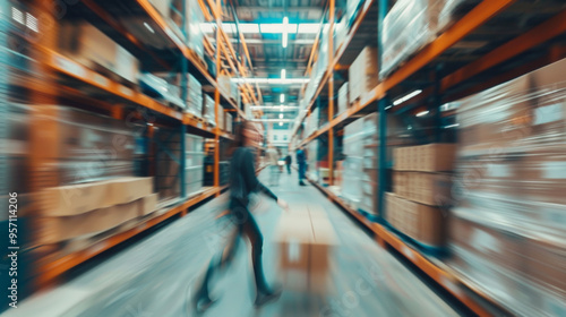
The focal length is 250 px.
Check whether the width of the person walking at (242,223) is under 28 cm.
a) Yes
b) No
b)
